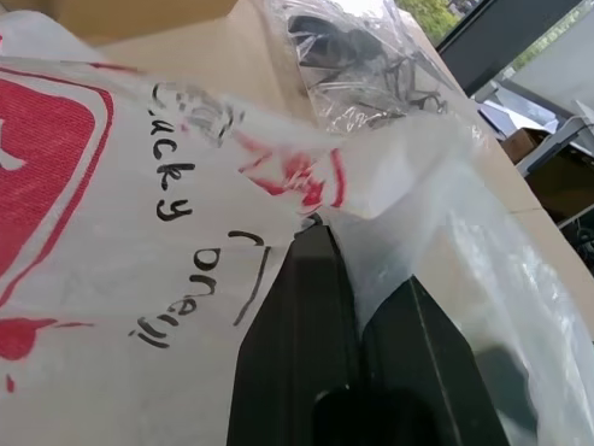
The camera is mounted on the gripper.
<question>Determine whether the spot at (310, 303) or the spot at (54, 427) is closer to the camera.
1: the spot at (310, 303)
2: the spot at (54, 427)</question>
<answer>1</answer>
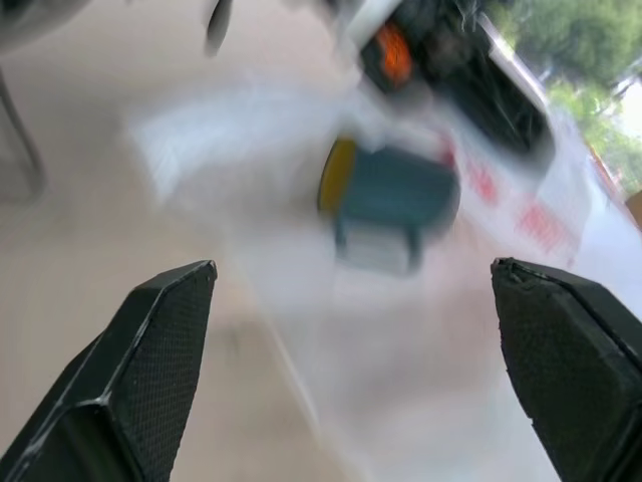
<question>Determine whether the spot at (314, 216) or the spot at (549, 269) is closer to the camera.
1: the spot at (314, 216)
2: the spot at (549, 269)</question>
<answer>2</answer>
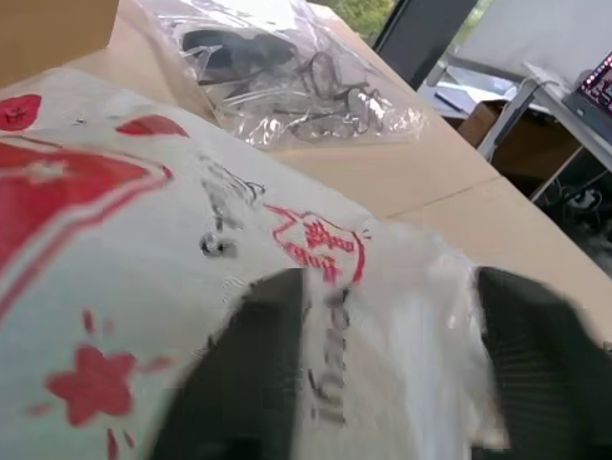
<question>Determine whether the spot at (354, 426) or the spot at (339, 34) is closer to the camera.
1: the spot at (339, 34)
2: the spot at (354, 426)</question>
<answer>2</answer>
